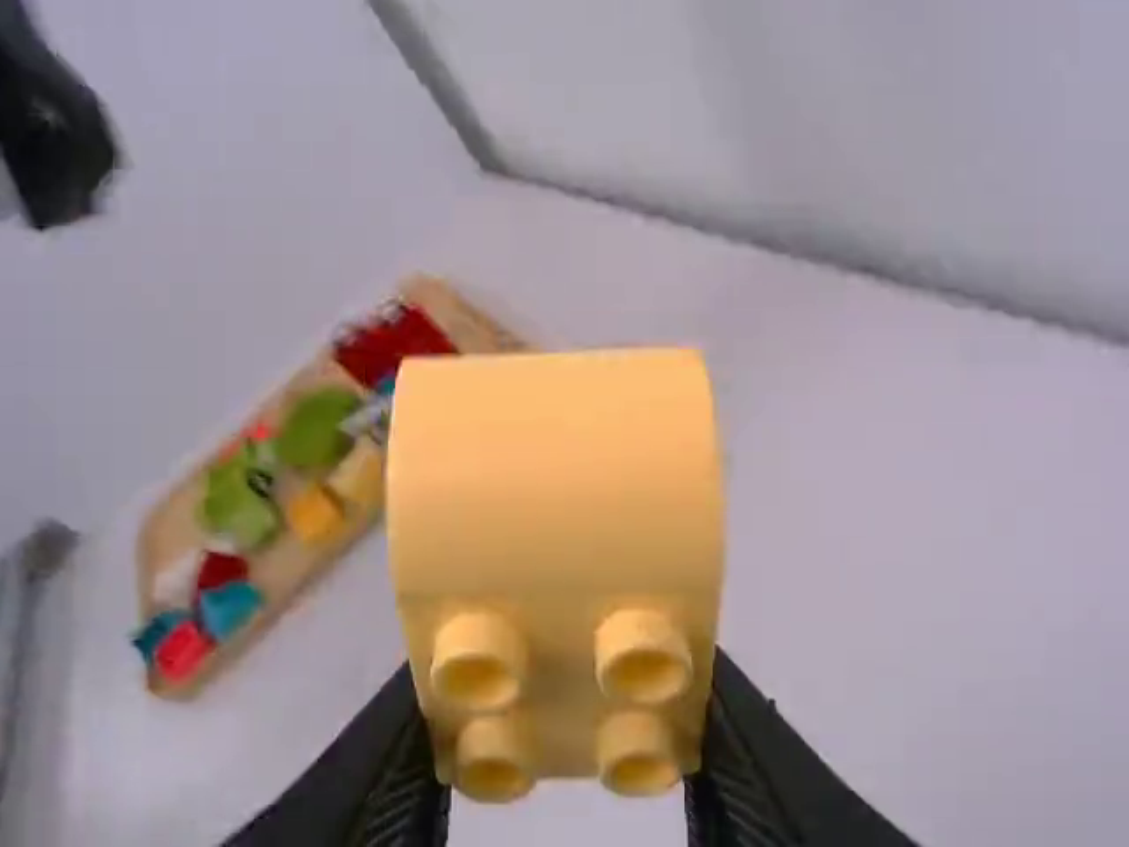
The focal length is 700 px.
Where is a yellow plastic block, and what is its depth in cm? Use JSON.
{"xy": [554, 480], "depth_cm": 6.5}
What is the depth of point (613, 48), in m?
0.500
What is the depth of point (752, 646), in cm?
31.3
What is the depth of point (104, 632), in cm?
61.0
